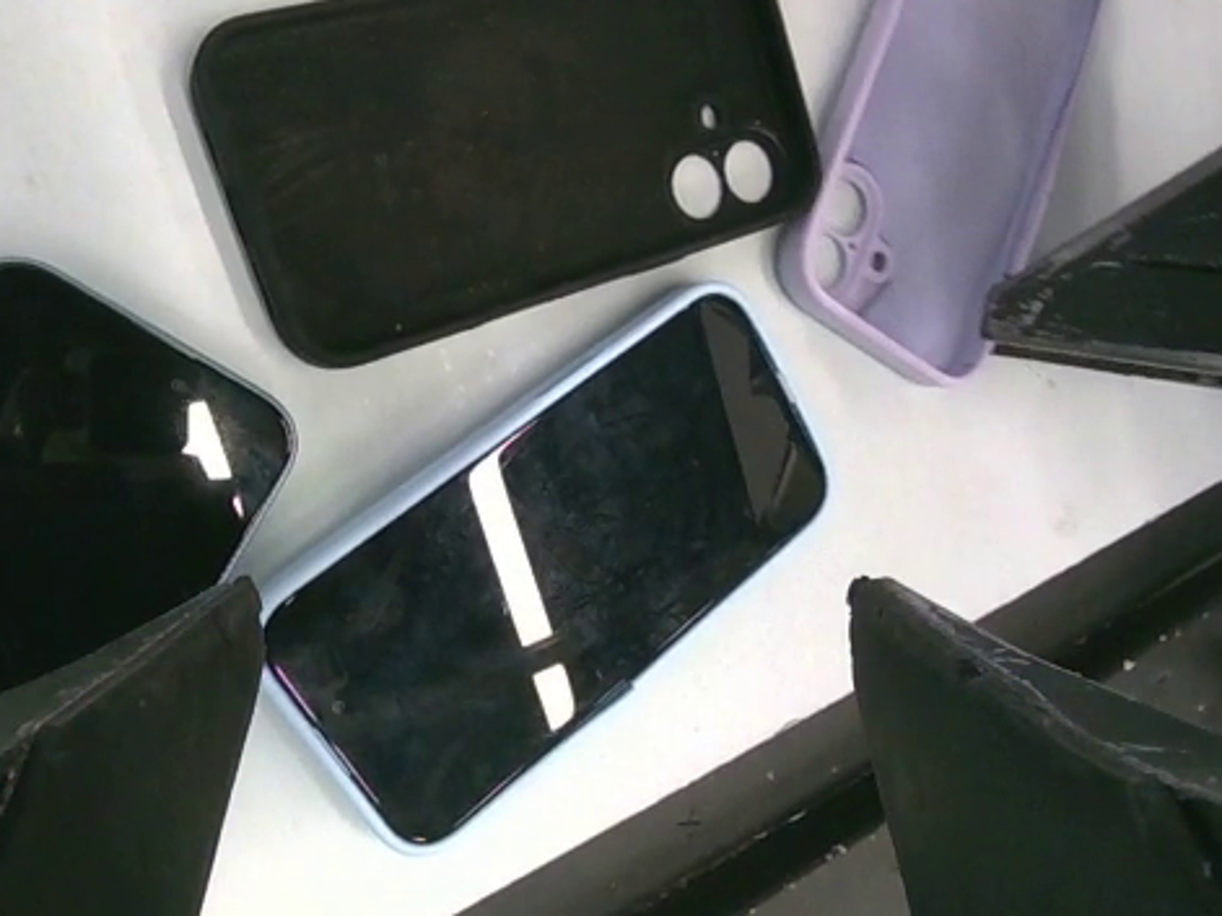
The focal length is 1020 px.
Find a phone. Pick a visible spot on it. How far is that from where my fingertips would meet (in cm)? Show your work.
Where the fingertips would meet: at (549, 591), depth ≈ 14.9 cm
Phone: at (491, 605), depth ≈ 23.6 cm
Ahead = object depth − fingertip depth = 23.6 − 14.9 = 8.7 cm
Right of the fingertips ≈ -1.4 cm
Down from the fingertips ≈ 1.4 cm
Distance = √(ahead² + right² + down²) = √(8.7² + (-1.4)² + 1.4²) = 8.9 cm
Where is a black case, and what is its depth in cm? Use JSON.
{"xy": [444, 156], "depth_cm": 23.5}
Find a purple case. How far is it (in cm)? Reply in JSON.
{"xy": [953, 105], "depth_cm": 30.7}
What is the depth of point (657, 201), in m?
0.260
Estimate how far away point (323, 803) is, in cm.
23.2
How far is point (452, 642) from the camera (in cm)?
23.2
